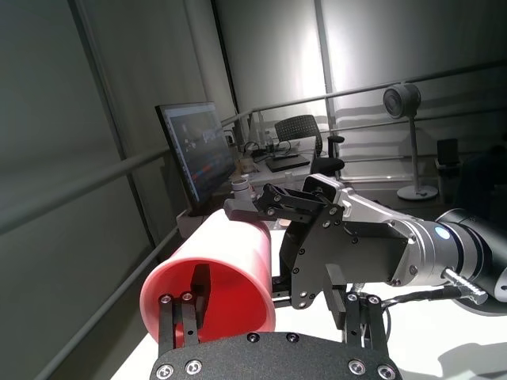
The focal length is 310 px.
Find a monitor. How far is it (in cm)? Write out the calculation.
Location: (191, 126)
Endpoints: (184, 105), (214, 190)
Apparent size = √((214 - 184)² + (190 - 105)²) = 90 px
Physical size ≈ 35.7 cm
Distance from the camera = focal length × physical size / apparent size = 310 × 35.7 / 90 = 123.0 cm
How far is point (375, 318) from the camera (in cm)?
13.7
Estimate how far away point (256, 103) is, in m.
3.351
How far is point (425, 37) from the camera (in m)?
2.655
